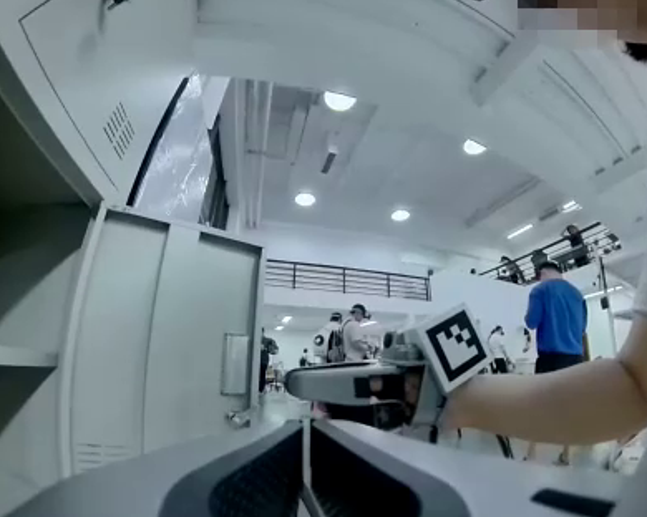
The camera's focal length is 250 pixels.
<question>how far is the surface at (375, 120) from the surface at (498, 246) in real life
(Unit: metres)</question>
<answer>5.36m</answer>
<question>For this image, determine the depth of the surface at (402, 138). (Unit: metres)</question>
<answer>4.41m</answer>
<question>Which of the surface at (345, 209) and the surface at (256, 173) is at the front, depth-wise?</question>
<answer>the surface at (256, 173)</answer>
<question>I'd like the distance from the camera to the surface at (179, 251). (Unit: metres)</question>
<answer>0.32m</answer>
<question>Which is closer: the surface at (498, 246), the surface at (375, 120)?</question>
<answer>the surface at (375, 120)</answer>
<question>In this photo, does the surface at (458, 335) lie less than 0.4m from the point the shot was taken from? (Y/N)</question>
<answer>Y</answer>
